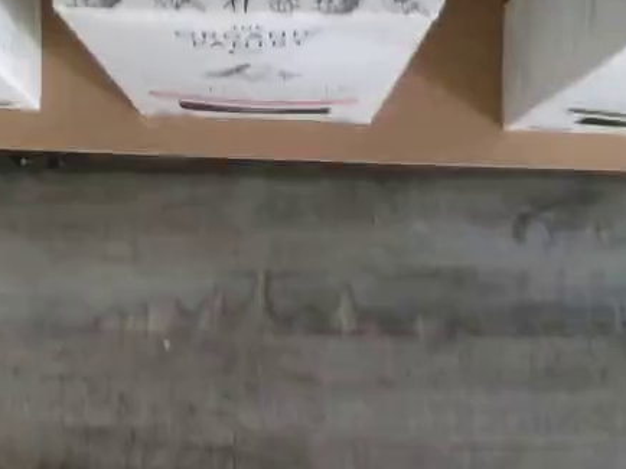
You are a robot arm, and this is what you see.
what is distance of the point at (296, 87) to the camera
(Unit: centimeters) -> I'd estimate 36.2 centimeters.
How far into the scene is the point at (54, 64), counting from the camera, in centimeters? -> Close to 44.2 centimeters.
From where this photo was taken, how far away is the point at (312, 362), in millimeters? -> Maybe 511 millimeters.
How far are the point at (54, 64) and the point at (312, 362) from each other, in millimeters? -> Just about 220 millimeters.
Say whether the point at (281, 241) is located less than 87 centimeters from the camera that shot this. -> yes
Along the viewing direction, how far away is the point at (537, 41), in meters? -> It's roughly 0.395 meters from the lens.
